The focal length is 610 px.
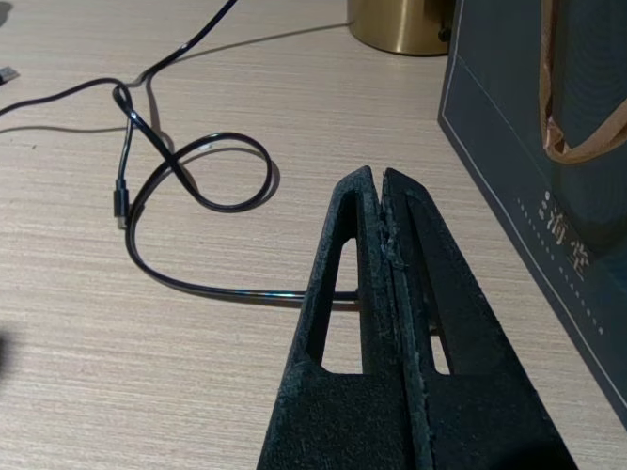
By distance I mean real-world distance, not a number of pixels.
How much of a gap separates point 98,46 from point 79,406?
32.7 cm

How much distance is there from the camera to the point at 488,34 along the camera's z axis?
30.4 cm

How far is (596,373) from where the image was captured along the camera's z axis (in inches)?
10.22

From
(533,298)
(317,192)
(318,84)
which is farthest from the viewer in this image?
(318,84)

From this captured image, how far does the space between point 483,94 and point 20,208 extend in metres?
0.267

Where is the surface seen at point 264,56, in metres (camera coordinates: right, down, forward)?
(-0.037, -0.139, 0.469)

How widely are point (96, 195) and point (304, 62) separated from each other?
0.194m

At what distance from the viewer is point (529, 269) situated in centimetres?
30.5

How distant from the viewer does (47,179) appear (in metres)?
0.368

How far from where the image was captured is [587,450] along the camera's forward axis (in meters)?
0.239

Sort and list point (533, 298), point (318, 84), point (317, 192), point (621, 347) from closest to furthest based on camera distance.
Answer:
1. point (621, 347)
2. point (533, 298)
3. point (317, 192)
4. point (318, 84)

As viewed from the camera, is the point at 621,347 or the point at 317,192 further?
the point at 317,192

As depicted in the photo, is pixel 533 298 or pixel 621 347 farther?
pixel 533 298

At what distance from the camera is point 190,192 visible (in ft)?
1.154

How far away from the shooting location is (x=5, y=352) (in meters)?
0.279

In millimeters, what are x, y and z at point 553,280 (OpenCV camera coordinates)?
(113, 22, 282)

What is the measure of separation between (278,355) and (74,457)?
9.2 centimetres

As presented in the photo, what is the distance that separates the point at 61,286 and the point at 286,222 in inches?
4.68

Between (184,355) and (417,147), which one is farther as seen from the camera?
(417,147)

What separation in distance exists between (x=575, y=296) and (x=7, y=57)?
445mm

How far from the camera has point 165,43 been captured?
0.486m

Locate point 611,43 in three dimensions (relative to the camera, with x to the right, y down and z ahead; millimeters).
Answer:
(106, -68, 208)

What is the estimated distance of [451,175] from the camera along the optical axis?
0.360 m
